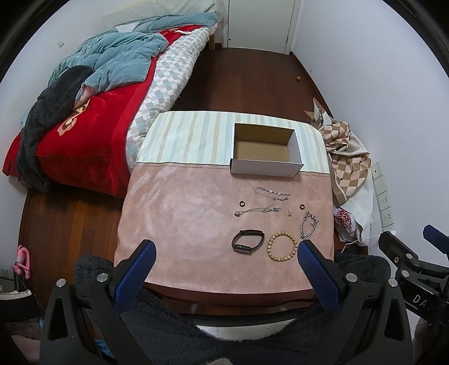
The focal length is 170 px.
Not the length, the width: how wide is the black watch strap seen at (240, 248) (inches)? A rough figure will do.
3 in.
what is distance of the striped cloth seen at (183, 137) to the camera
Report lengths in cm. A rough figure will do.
50 cm.
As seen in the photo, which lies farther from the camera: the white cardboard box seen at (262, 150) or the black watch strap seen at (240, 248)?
The white cardboard box.
